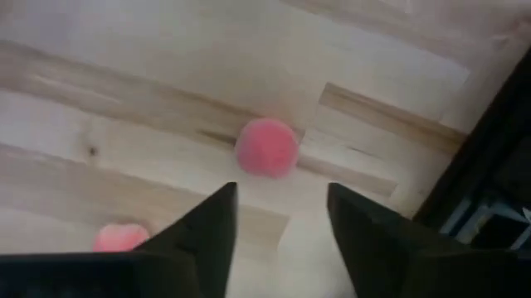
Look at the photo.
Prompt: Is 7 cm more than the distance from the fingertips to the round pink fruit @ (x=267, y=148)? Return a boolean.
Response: True

